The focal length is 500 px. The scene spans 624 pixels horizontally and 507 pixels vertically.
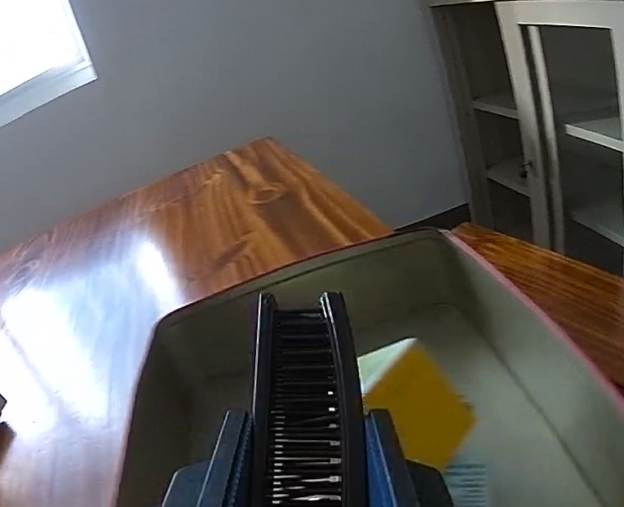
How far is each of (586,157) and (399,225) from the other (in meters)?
0.667

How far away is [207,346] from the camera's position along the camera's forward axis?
29.0cm

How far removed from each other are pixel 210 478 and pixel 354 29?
1443 mm

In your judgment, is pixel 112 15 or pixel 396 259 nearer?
pixel 396 259

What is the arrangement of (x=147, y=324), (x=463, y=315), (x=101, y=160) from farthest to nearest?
(x=101, y=160) > (x=147, y=324) > (x=463, y=315)

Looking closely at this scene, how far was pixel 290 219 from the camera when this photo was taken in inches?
19.80

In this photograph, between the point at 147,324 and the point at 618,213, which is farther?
the point at 618,213

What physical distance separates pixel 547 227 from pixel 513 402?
118.9cm

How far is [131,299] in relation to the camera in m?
0.451

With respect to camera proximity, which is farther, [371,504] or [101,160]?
[101,160]

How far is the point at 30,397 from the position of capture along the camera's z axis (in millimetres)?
352

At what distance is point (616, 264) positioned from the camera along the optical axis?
1.090 meters

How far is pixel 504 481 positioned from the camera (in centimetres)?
18.4

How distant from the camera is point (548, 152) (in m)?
1.143

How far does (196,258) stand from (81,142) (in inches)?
39.09

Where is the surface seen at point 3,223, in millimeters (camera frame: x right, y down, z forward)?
(-902, -106, 1273)

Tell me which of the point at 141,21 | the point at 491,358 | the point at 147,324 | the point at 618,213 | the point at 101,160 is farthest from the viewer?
the point at 101,160

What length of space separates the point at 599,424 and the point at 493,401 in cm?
7.5

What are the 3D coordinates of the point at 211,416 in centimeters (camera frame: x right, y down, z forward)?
(-5.8, 9.3, 27.3)

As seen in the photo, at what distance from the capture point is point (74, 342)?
410 mm

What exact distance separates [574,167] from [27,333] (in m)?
1.220

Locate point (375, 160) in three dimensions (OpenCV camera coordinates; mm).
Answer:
(194, -285, 1513)

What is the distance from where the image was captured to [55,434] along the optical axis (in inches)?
11.85
